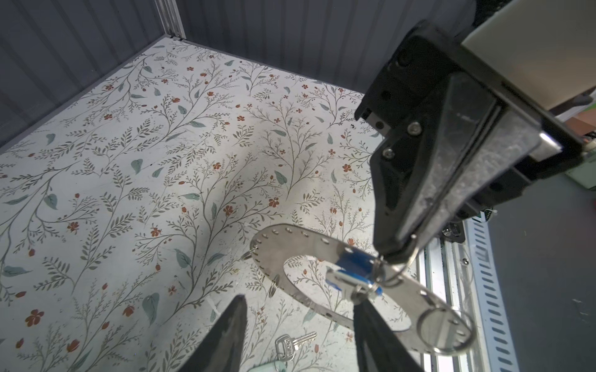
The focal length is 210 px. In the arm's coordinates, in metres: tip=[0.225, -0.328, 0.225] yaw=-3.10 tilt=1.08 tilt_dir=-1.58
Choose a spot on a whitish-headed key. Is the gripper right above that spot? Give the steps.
Whitish-headed key: pixel (286, 344)
Going straight down, the gripper lands at: (283, 330)
Gap right in the image ≈ 0.004 m
Gap up in the image ≈ -0.013 m
Image right, in the arm's axes = (cos(yaw), sin(yaw)) = (cos(-3.10), sin(-3.10)) = (-0.999, -0.042)
Image up, in the arm's axes = (-sin(yaw), cos(yaw)) = (0.042, -0.999)
Move = gap right · image right + gap up · image up = 0.004 · (-0.999, -0.042) + (-0.013) · (0.042, -0.999) = (-0.005, 0.013) m
Goal = tip + move = (0.225, -0.328) + (-0.005, 0.013) = (0.220, -0.315) m
Length of the move = √((-0.005)² + 0.013²) = 0.014 m
Lined up (within 0.02 m)? 0.014 < 0.02, so yes
